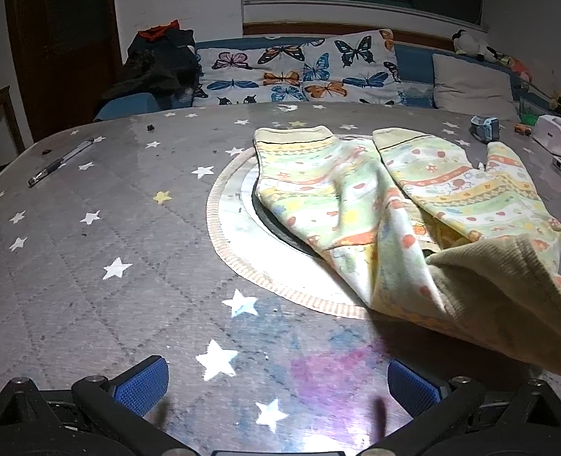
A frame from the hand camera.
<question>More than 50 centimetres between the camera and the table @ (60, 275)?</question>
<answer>no</answer>
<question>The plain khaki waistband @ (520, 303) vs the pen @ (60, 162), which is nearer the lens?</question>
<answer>the plain khaki waistband</answer>
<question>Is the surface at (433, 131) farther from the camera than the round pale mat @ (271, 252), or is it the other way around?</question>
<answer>the surface at (433, 131)</answer>
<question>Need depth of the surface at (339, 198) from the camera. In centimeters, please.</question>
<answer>28.7 centimetres</answer>
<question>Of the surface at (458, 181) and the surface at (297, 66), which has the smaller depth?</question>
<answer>the surface at (458, 181)</answer>
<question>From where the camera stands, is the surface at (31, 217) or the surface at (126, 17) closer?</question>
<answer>the surface at (31, 217)</answer>
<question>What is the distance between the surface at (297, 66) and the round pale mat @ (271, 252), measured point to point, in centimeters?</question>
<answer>179.5 centimetres</answer>
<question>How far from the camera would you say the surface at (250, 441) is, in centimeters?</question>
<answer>13.7 centimetres</answer>
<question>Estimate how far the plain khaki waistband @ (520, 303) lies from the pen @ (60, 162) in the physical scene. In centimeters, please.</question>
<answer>54.7 centimetres</answer>
